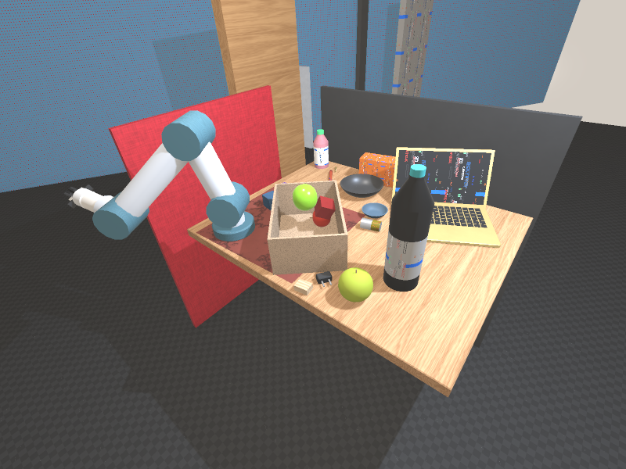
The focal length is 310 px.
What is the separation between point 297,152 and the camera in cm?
248.7

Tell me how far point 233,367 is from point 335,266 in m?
0.905

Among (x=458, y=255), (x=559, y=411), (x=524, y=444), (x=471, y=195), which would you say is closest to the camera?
(x=458, y=255)

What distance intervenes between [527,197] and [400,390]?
2.940 feet

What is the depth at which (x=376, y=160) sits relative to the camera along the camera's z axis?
1179mm

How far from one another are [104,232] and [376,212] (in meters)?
0.835

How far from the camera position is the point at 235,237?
968 millimetres

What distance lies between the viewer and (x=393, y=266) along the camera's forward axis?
74.5cm

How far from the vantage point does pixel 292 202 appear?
3.455 ft

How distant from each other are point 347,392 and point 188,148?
112.7cm

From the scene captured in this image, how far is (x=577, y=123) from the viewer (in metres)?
0.853

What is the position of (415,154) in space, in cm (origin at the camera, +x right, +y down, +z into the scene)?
(34.2, -26.8, 105.1)

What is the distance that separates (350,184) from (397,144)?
0.243 metres

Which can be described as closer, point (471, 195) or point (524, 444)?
point (471, 195)

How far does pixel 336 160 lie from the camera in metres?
1.461

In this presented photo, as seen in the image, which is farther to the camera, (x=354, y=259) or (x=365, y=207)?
(x=365, y=207)

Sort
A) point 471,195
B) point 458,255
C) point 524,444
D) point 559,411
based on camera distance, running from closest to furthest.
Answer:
point 458,255, point 471,195, point 524,444, point 559,411

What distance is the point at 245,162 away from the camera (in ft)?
4.933

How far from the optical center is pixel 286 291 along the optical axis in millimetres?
807

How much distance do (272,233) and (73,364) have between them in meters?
1.376

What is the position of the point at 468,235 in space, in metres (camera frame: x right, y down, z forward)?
(0.458, 0.003, 0.925)

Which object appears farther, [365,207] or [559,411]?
[559,411]

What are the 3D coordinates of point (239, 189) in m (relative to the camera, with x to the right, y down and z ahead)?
(-0.227, -0.138, 0.966)
